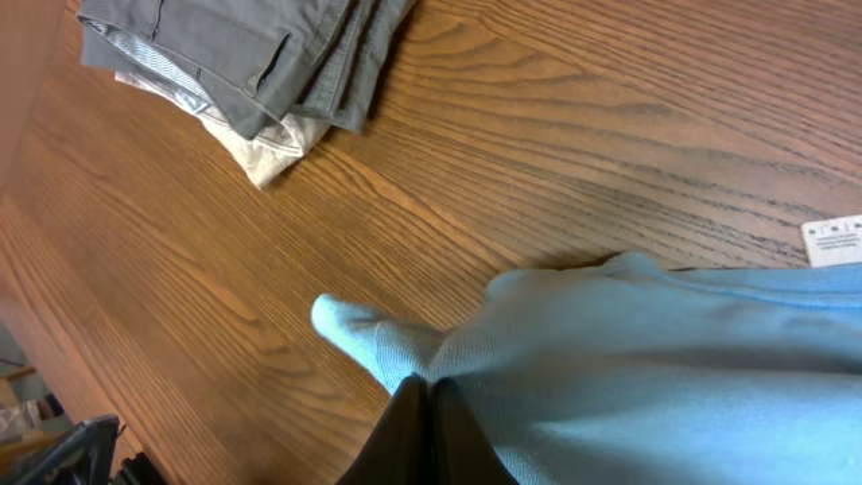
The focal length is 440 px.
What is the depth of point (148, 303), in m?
0.439
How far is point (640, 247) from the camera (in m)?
0.252
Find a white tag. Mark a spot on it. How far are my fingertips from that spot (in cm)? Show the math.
Where the fingertips would meet: at (426, 401), depth ≈ 9.5 cm
White tag: at (833, 236), depth ≈ 21.4 cm
Ahead = object depth - fingertip depth = 21.4 - 9.5 = 11.9 cm
Right of the fingertips ≈ 20.1 cm
Down from the fingertips ≈ -3.7 cm
Distance = √(ahead² + right² + down²) = √(11.9² + 20.1² + (-3.7)²) = 23.6 cm
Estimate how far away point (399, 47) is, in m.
0.323
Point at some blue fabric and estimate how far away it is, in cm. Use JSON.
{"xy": [648, 375], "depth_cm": 20.6}
